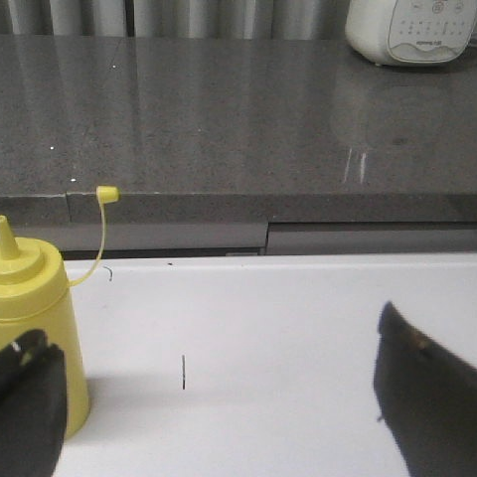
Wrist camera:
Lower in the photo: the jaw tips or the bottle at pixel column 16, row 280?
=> The jaw tips are lower in the photo.
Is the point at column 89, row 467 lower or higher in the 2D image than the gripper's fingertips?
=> In the 2D image, the point at column 89, row 467 appears lower than the gripper's fingertips.
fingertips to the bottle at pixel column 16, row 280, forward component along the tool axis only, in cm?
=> About 17.4 cm.
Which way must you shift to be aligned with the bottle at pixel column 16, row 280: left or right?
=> I'm going with left.
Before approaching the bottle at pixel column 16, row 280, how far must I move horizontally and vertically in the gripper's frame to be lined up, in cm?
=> You'd move 12.2 cm to the left and 6.7 cm down.
